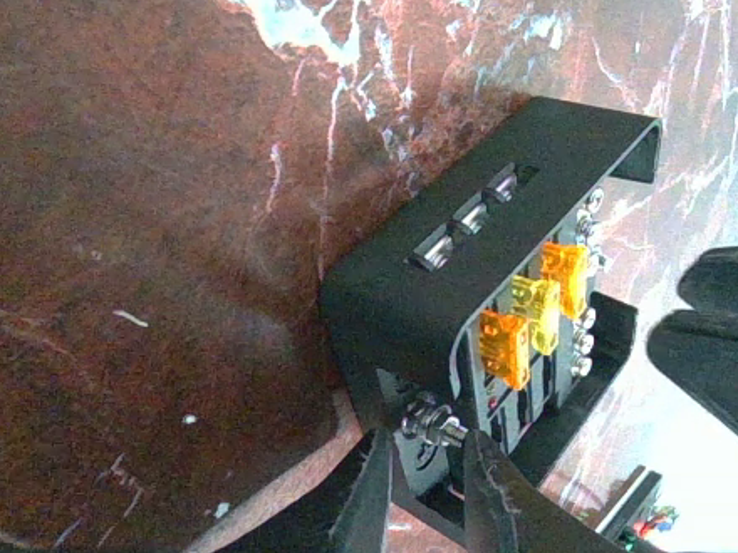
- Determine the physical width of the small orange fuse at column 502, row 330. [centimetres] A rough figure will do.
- ~1 cm
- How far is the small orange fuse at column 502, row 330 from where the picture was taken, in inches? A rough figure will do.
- ~5 in
